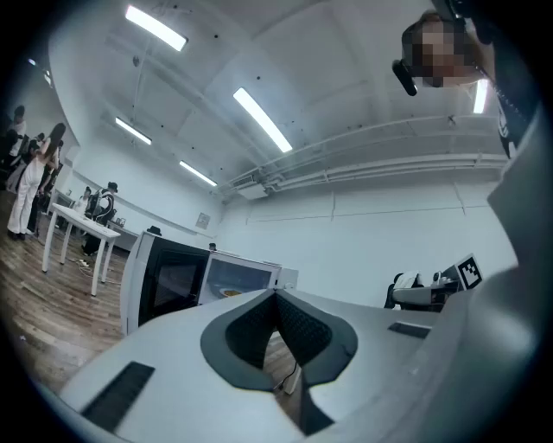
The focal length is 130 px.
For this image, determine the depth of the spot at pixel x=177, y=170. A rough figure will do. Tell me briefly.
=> About 3.6 meters from the camera.
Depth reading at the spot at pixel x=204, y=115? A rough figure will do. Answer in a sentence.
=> I'd say 2.0 meters.
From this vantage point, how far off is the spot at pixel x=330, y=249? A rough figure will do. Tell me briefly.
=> Depth: 2.2 meters.
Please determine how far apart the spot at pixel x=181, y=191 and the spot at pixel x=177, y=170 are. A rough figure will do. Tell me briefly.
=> 0.7 meters
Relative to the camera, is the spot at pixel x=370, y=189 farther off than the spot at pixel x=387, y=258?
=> Yes.
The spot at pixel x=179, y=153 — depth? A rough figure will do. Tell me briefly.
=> About 3.1 meters from the camera.
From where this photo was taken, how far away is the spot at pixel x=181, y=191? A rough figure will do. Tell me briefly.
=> Maybe 3.8 meters.
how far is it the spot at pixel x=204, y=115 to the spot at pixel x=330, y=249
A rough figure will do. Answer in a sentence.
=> I'd say 3.6 meters.
